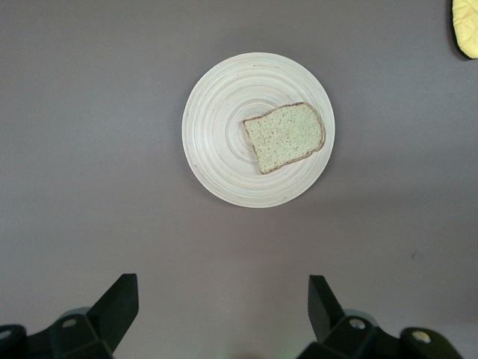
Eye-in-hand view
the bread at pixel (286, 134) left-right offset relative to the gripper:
98 mm right
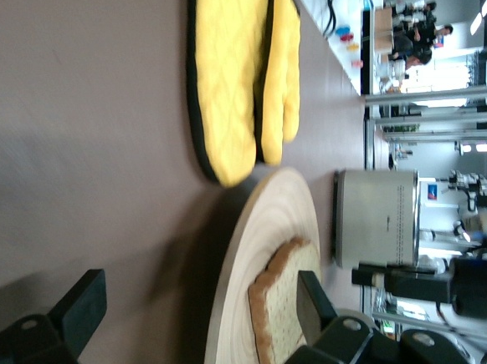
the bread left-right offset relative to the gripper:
61 mm right
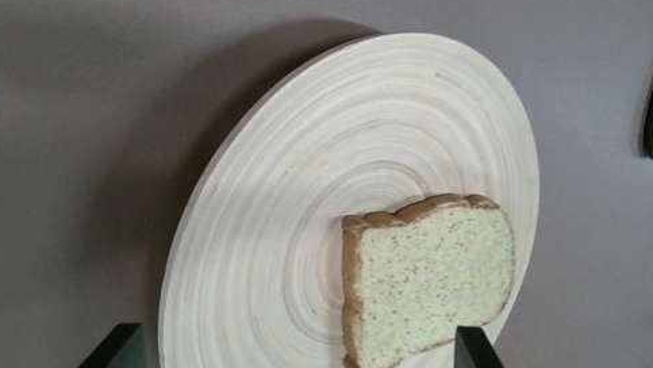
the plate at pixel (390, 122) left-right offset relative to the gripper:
46 mm right
